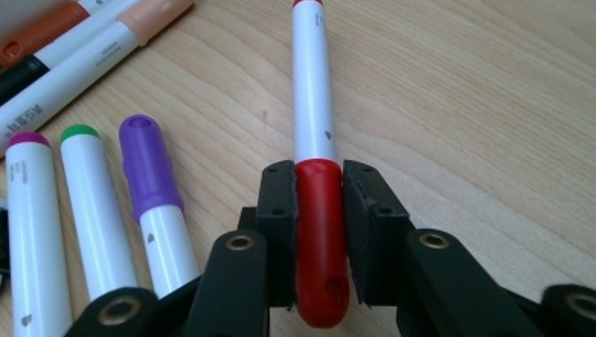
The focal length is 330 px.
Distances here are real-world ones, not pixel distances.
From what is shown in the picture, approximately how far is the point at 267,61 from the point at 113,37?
0.249 feet

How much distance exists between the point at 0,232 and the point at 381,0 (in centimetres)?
20.1

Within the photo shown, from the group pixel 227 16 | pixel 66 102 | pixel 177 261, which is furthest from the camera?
pixel 227 16

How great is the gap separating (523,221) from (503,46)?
0.293 feet

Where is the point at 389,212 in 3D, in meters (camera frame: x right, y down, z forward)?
(0.020, 0.010, 0.072)

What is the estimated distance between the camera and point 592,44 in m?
0.157

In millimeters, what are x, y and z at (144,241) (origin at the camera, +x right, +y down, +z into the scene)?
(-54, 26, 114)

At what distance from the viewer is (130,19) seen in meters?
0.162

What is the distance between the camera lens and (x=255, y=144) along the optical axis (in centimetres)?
14.1

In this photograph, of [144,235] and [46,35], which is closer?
[144,235]

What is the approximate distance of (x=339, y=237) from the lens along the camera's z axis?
8.8 cm

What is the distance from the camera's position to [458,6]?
0.575 feet

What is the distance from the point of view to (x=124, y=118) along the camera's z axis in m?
0.152

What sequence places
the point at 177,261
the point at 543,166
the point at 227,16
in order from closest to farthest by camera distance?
1. the point at 177,261
2. the point at 543,166
3. the point at 227,16

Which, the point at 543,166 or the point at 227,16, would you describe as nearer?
the point at 543,166

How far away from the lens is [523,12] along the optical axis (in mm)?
170

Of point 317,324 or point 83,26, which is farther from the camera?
point 83,26

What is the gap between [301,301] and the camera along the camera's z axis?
8.3cm

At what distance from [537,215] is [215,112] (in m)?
0.134

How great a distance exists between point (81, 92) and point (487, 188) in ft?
0.604

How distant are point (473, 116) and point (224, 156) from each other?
0.350 feet

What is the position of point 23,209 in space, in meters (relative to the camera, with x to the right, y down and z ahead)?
(-0.098, 0.015, 0.115)

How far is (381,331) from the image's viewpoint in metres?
0.106
